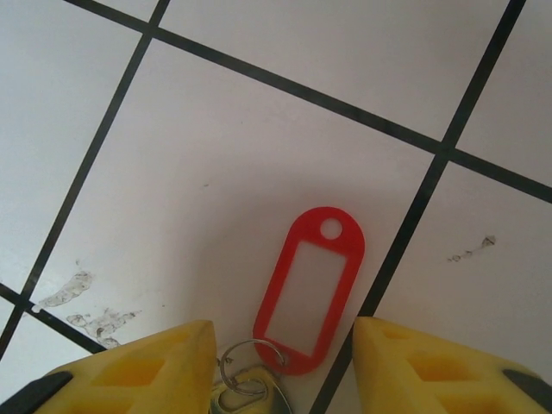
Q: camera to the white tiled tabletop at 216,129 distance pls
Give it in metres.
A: About 0.106 metres.
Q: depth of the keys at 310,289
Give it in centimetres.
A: Maybe 9.8 centimetres.
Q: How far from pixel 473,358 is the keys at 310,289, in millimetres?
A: Close to 43 millimetres.
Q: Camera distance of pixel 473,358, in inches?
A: Maybe 2.7 inches.
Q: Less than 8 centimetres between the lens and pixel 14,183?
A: No.
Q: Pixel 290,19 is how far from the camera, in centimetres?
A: I'd estimate 10.4 centimetres.
